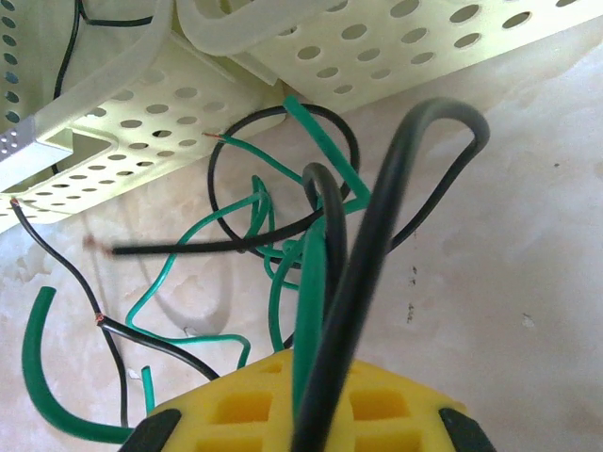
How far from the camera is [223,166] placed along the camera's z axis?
0.634 feet

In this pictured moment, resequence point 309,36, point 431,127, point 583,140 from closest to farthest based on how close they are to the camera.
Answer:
point 309,36 → point 583,140 → point 431,127

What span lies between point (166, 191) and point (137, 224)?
29mm

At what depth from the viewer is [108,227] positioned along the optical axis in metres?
0.232

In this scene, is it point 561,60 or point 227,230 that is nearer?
point 561,60

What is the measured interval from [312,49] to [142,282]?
0.541 ft

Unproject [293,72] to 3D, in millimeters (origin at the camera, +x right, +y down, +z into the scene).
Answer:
(-3, -52, 121)

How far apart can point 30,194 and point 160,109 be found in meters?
0.107

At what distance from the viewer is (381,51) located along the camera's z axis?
0.386ft

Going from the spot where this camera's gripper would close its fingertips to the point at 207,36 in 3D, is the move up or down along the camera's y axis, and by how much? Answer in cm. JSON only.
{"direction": "up", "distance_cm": 8.4}

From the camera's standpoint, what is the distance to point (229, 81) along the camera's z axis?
0.129m

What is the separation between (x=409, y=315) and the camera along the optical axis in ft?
0.476

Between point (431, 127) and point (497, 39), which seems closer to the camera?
point (497, 39)

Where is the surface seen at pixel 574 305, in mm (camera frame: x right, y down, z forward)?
(90, 25, 121)

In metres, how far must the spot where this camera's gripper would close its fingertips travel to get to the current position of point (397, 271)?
0.070

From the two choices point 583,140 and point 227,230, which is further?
point 227,230

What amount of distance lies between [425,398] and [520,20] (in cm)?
11.8

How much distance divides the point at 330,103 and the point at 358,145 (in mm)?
22

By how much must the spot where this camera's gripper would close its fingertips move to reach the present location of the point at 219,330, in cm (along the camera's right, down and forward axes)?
(-4.2, 1.6, 9.4)

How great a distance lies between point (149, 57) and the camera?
10.0 cm

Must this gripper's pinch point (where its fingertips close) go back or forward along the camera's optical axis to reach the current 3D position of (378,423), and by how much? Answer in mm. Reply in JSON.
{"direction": "back", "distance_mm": 34}

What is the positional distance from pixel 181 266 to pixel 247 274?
4.4 cm

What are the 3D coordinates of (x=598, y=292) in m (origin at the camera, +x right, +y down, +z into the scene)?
(0.096, 0.020, 0.119)

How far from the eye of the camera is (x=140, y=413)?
0.207 metres

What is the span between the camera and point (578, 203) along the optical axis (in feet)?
0.403

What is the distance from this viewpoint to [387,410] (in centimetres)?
6.9

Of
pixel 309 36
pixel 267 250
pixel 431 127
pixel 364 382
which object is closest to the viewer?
pixel 364 382
